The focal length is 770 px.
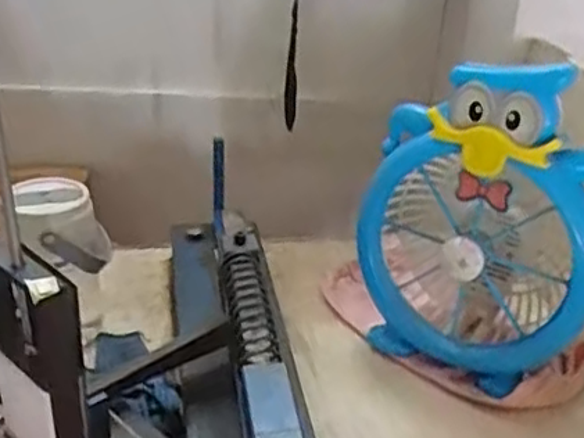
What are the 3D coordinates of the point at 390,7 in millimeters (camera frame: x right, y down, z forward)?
(134, -288, 1045)

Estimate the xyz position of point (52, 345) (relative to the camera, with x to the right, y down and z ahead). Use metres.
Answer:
(-0.125, 0.066, 0.408)

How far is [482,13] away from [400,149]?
0.483m

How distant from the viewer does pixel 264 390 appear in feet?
1.578

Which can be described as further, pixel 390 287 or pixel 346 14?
pixel 346 14

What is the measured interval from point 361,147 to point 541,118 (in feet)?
2.413

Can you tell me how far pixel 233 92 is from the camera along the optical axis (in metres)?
1.326

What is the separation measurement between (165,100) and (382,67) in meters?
0.369

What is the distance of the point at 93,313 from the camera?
31.07 inches

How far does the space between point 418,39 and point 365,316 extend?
483mm

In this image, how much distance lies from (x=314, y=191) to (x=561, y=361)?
2.497 ft

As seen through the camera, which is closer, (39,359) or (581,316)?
(39,359)

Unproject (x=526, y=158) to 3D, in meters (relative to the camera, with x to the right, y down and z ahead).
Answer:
(0.195, -0.050, 0.632)

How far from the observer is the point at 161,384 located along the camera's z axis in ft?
2.262

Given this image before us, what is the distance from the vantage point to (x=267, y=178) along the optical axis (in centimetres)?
133.1

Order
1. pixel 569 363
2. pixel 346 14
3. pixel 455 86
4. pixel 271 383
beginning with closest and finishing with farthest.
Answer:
pixel 271 383 < pixel 455 86 < pixel 569 363 < pixel 346 14

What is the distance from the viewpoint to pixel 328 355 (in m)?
0.772

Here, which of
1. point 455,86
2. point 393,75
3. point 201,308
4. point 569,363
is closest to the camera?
point 455,86

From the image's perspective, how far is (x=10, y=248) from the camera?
40.3 cm

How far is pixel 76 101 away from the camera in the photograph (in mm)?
1270

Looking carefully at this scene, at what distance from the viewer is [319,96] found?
1171mm

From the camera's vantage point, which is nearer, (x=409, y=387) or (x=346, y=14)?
(x=409, y=387)

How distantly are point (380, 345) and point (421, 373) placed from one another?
0.052m
